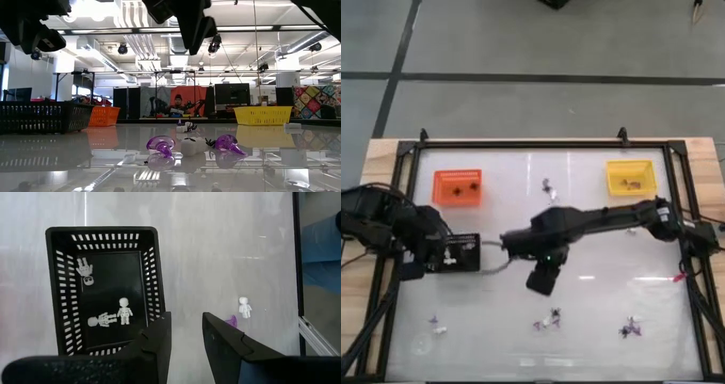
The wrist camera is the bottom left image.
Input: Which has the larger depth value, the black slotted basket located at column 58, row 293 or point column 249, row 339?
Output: black slotted basket located at column 58, row 293
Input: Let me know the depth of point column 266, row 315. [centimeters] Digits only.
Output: 30.7
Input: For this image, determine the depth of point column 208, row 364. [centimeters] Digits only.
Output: 27.3
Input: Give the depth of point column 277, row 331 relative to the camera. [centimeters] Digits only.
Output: 31.5
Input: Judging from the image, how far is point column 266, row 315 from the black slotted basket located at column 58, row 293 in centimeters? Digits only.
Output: 31.6
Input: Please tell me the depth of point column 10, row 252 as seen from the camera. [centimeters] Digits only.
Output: 20.2
